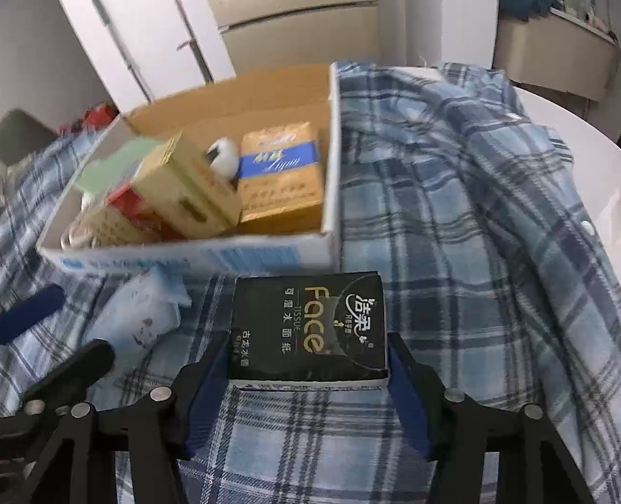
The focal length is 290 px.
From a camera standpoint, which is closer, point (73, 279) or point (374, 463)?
point (374, 463)

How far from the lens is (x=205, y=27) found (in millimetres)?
1055

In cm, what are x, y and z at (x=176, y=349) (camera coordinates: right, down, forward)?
(-7.5, 5.4, 14.5)

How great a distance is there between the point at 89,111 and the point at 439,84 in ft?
10.61

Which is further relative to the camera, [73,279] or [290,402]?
[73,279]

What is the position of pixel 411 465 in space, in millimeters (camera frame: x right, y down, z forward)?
(45, 93, 97)

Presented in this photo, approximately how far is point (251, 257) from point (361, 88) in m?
0.20

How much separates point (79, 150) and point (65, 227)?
22.0cm

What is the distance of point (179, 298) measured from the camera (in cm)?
13.6

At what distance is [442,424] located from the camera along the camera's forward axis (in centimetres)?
6.4

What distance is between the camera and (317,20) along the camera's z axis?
72.4cm

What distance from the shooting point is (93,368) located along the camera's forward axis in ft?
0.32

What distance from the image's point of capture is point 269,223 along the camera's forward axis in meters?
0.16

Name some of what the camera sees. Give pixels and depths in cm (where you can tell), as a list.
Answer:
- blue plaid shirt (448, 211): 16.4 cm
- white table (609, 168)

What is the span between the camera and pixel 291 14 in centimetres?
70.7

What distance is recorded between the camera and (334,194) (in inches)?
5.31

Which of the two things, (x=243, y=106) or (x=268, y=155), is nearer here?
(x=268, y=155)

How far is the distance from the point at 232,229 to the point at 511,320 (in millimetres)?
160
